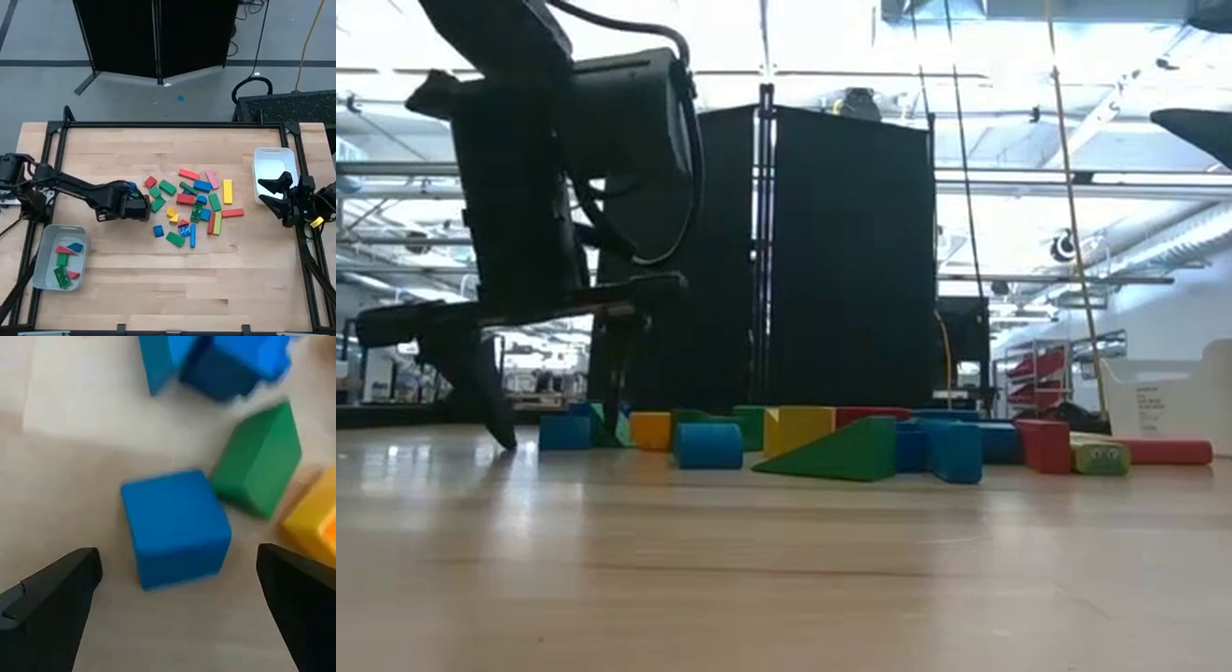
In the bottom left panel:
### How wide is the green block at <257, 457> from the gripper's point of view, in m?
roughly 0.026 m

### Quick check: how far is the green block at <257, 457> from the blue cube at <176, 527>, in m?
The distance is about 0.033 m.

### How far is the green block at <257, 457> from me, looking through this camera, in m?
The camera is 0.092 m from the green block at <257, 457>.

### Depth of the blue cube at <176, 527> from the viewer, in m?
The camera is 0.097 m from the blue cube at <176, 527>.

